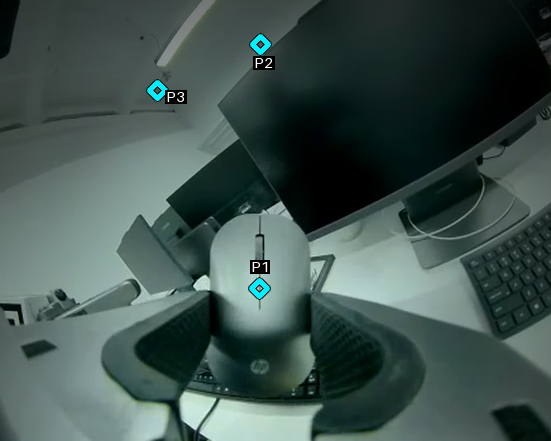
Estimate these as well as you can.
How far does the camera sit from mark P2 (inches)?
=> 90.9 in.
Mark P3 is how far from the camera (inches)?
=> 99.0 in.
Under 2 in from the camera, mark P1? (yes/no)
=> No.
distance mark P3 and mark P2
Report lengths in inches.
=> 78.2 in.
